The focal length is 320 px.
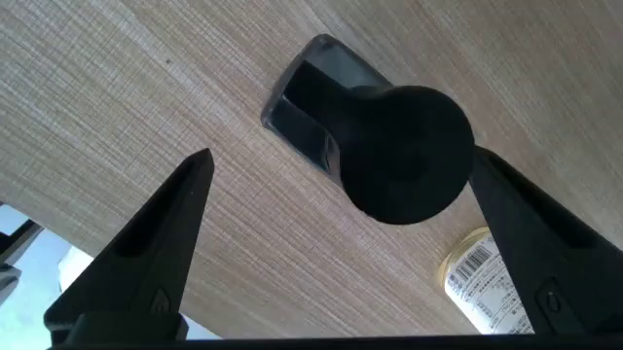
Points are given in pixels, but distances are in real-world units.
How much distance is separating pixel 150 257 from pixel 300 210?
150 millimetres

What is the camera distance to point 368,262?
0.794 feet

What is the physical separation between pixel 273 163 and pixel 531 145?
0.645ft

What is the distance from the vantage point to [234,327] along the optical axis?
23.9 cm

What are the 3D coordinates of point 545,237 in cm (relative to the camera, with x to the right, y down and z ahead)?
(5.9, 1.6, 7.9)

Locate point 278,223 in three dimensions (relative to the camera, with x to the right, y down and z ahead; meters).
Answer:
(-0.022, 0.035, 0.222)

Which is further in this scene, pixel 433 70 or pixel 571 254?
pixel 433 70

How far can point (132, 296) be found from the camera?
6.6cm

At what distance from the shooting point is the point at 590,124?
0.815ft

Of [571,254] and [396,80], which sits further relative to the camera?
[396,80]

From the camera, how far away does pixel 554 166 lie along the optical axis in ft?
0.827

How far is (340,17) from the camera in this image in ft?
0.645

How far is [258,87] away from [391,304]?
0.197 metres

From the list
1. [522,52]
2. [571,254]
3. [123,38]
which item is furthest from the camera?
[522,52]

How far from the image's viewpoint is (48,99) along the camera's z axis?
179 millimetres

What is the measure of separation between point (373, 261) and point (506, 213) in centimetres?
15.7

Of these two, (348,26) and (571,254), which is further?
(348,26)

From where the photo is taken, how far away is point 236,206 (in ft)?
0.702

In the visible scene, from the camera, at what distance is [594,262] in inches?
2.79

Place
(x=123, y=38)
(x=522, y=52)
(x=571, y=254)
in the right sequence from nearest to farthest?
(x=571, y=254)
(x=123, y=38)
(x=522, y=52)

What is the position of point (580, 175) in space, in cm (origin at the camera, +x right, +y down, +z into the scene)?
(22.0, 0.2, 25.8)

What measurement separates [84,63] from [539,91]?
301 mm

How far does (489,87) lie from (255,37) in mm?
164
